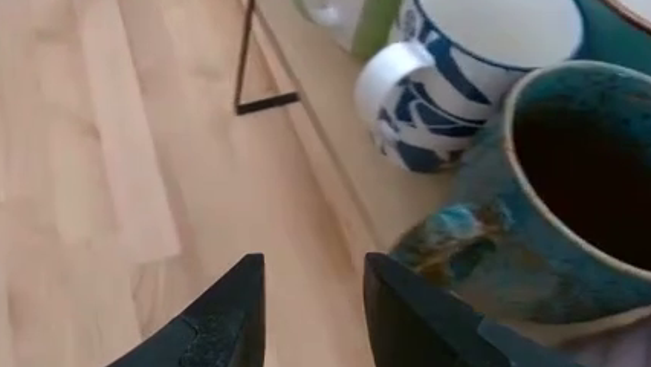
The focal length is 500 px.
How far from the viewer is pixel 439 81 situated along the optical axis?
24.2 centimetres

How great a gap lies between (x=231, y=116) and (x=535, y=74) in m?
0.335

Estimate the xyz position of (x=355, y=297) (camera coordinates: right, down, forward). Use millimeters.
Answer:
(24, 97, 427)

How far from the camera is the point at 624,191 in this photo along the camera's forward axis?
0.248 m

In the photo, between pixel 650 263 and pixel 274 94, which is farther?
pixel 274 94

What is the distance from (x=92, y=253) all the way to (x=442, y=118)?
30.4 centimetres

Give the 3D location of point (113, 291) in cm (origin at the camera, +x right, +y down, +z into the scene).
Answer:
(-17.2, 8.8, 38.6)

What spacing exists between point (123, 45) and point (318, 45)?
269 mm

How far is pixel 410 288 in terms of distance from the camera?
8.8 centimetres

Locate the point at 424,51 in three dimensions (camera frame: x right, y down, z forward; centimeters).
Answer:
(4.5, -6.1, 23.5)

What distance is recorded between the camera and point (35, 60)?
0.485 meters

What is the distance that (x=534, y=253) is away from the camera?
0.193 m

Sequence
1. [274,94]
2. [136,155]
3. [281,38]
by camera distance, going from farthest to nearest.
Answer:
1. [274,94]
2. [136,155]
3. [281,38]

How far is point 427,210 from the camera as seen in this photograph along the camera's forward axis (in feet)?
1.006

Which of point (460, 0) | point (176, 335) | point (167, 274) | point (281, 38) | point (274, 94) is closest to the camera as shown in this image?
point (176, 335)

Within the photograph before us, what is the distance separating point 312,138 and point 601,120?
296 mm

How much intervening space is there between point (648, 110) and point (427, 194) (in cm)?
12.0

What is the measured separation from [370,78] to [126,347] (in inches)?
11.08

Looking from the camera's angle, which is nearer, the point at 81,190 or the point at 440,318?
the point at 440,318

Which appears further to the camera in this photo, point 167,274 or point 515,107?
point 167,274

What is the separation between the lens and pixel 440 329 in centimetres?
7.3

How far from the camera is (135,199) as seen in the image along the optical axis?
16.92 inches

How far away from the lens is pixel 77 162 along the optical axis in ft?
1.429
